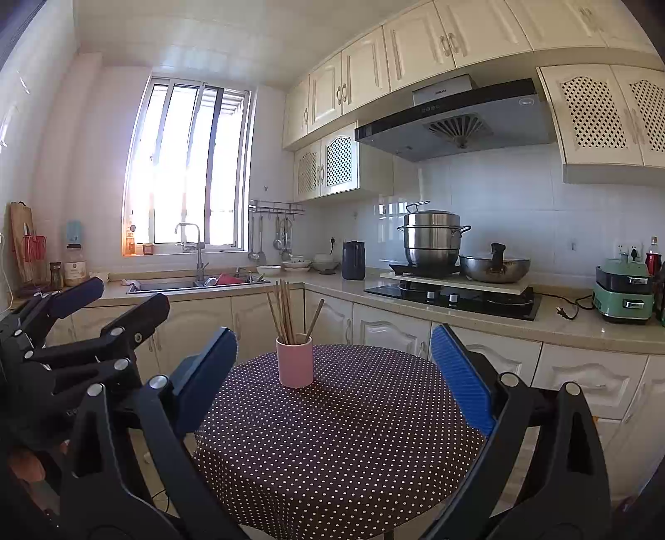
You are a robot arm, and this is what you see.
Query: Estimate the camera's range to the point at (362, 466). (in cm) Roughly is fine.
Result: 28 cm
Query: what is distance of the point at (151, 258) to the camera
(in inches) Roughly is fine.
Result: 52 in
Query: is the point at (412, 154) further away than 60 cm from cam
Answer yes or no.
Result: Yes
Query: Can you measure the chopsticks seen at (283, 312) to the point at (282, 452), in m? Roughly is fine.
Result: 0.32 m
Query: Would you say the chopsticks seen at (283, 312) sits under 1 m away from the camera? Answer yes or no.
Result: Yes
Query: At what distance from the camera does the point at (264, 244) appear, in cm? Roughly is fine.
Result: 184 cm
